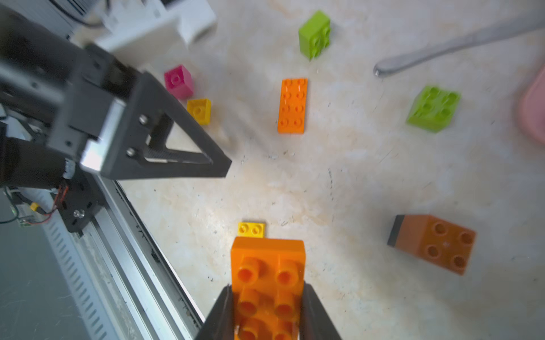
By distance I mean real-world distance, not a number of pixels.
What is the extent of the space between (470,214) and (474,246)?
0.089ft

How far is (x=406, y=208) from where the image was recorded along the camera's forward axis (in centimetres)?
19.5

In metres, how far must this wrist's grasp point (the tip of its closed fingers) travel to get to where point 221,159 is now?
0.10

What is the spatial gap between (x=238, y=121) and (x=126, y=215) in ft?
0.69

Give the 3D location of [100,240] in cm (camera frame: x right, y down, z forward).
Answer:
(-25.3, 8.5, 28.6)

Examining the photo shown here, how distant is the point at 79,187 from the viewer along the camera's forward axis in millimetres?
296

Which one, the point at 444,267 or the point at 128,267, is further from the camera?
the point at 128,267

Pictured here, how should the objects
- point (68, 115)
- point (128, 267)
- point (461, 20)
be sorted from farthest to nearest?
point (128, 267), point (461, 20), point (68, 115)

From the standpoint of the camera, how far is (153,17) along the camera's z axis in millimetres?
137

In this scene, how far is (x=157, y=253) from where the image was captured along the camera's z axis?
0.27 m

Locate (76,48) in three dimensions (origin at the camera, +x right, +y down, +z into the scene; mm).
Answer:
(-120, -77, 120)

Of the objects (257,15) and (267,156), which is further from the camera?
(257,15)

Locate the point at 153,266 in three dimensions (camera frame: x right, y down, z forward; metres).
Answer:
(-0.157, 0.110, 0.259)

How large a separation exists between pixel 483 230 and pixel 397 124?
0.12 meters

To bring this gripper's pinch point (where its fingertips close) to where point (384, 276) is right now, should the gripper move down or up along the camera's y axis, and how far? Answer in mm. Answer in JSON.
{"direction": "down", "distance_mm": 40}

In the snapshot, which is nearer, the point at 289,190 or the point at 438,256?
the point at 438,256

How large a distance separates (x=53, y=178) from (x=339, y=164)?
1.388 feet

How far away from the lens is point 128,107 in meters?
0.12

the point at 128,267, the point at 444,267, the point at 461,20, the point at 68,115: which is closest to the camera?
the point at 68,115

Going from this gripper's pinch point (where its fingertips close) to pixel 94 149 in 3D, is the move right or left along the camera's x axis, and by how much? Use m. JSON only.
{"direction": "left", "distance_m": 0.108}

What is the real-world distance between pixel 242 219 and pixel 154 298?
15.6 centimetres

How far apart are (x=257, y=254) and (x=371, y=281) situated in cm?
17.2

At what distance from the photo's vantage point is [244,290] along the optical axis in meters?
0.08

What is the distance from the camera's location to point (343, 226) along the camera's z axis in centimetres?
20.8

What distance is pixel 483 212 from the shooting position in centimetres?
17.8

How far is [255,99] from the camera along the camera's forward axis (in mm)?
258

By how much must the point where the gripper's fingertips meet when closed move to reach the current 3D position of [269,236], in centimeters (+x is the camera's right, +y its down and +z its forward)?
(0.0, 1.2, 13.1)
